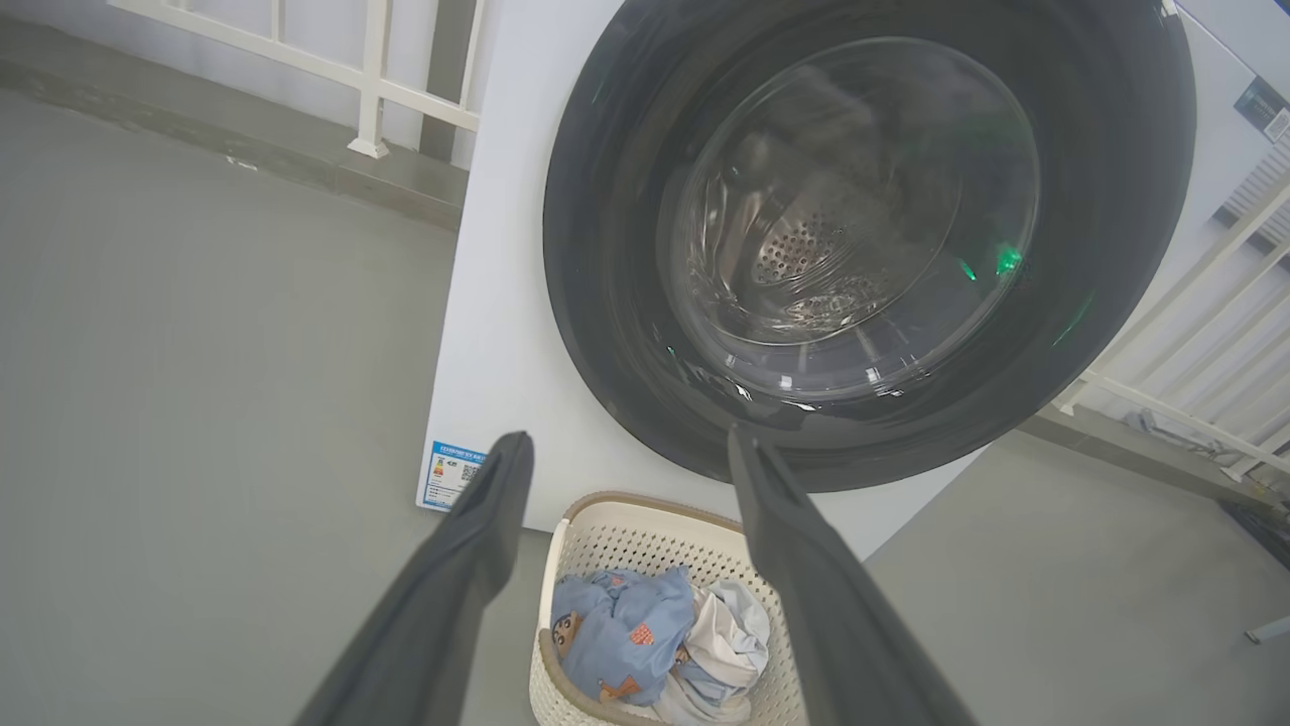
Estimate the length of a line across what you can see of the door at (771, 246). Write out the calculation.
Real size ≈ 46.2 cm
Edges: (543, 246), (1166, 246)
Size in the image = 1166 − 543 = 623 px
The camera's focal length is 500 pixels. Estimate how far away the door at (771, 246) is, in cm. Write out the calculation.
Distance from the camera = focal length × real size / size in the image = 500 × 46.2 / 623 = 37.1 cm
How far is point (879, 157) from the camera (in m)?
0.392
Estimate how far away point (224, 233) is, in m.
0.831
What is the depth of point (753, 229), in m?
0.436
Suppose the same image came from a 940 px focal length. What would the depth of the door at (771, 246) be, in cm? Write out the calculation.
Distance from the camera = focal length × real size / size in the image = 940 × 46.2 / 623 = 69.7 cm
